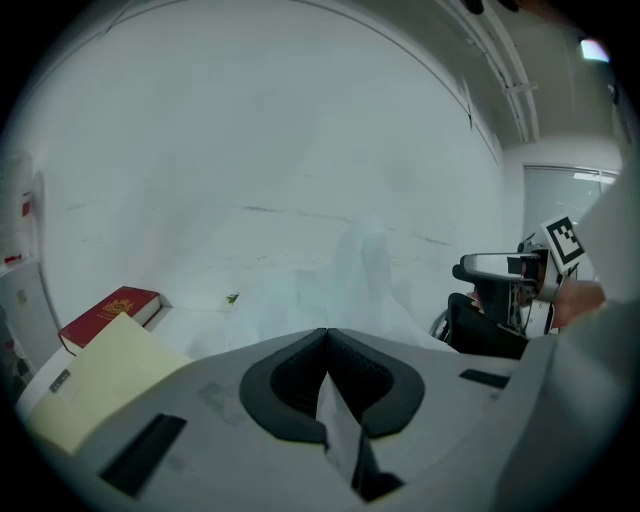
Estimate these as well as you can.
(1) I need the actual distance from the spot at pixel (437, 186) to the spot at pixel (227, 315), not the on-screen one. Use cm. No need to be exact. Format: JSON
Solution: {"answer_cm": 99}
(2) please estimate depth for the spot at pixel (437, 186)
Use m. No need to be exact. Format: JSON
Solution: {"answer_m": 0.58}
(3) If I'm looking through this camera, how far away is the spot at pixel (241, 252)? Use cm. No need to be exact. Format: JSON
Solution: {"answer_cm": 37}
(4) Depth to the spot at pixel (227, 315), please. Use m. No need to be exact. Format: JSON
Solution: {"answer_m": 0.39}
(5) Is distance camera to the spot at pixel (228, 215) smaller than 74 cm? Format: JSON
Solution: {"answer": true}
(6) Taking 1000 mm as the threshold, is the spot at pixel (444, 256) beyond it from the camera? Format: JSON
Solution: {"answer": false}
